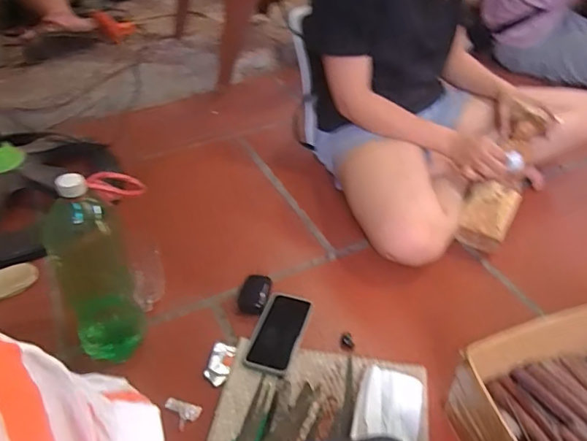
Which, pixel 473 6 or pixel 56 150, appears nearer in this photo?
pixel 56 150

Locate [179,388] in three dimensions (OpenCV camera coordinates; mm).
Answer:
(-175, 258, 759)

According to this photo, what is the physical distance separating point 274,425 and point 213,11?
5.105 ft

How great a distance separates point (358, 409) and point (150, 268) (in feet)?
1.352

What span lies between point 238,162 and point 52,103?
53.6 cm

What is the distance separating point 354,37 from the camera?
97.1cm

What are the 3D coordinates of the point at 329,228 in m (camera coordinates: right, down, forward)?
(0.078, 0.017, 1.066)

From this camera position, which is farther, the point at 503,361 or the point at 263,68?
the point at 263,68

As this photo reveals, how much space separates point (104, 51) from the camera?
1.489 m

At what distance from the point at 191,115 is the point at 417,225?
0.771 m

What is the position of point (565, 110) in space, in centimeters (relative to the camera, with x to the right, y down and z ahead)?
(59.9, -24.2, 108.4)

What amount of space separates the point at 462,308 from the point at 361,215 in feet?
0.797

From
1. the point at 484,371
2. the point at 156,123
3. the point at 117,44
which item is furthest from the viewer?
the point at 117,44

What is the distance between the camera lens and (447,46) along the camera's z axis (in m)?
1.107

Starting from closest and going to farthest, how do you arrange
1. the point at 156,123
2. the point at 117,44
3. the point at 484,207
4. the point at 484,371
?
the point at 484,371, the point at 484,207, the point at 156,123, the point at 117,44

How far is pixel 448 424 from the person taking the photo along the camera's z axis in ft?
2.424

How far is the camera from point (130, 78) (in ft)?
4.383

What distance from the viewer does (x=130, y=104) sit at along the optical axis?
4.486 ft

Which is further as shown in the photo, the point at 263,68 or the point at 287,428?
the point at 263,68

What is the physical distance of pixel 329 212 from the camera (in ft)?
3.592

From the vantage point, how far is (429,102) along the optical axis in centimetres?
111.8

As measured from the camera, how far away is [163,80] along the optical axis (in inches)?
55.69

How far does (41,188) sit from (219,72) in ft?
2.248
